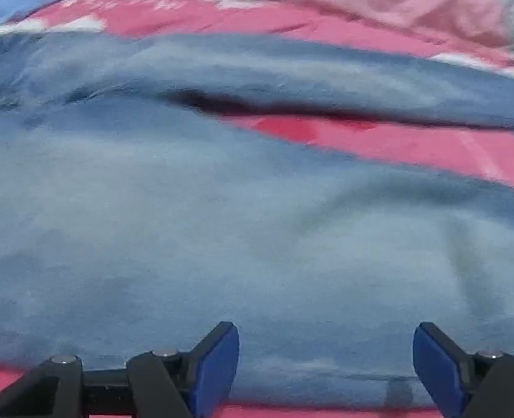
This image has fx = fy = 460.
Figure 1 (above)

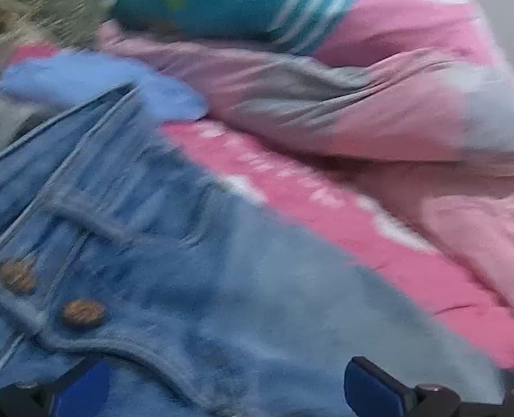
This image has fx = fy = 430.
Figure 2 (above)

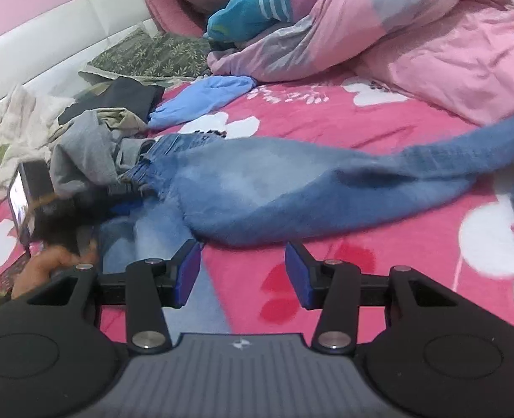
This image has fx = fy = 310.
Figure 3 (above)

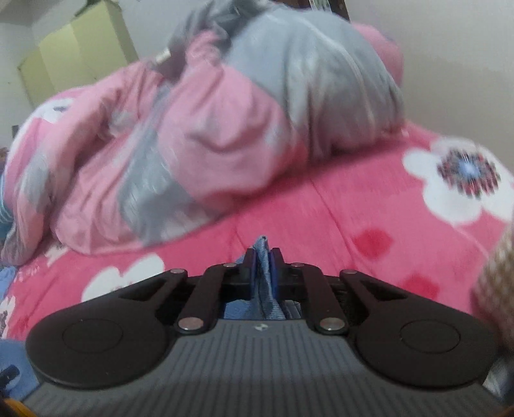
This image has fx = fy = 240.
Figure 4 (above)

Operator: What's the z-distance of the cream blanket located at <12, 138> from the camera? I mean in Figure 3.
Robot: 66.8 cm.
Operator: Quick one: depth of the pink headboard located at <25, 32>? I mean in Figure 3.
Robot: 71.2 cm.
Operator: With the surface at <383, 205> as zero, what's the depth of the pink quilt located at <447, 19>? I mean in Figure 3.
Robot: 10.9 cm.
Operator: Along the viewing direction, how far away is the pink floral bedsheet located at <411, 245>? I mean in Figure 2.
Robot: 49.6 cm.
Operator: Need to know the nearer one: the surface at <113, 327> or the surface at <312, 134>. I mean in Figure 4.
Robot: The surface at <113, 327>.
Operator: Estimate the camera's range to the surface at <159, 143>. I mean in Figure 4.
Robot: 36.0 cm.
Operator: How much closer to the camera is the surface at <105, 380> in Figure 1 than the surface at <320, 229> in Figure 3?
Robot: 24.3 cm.
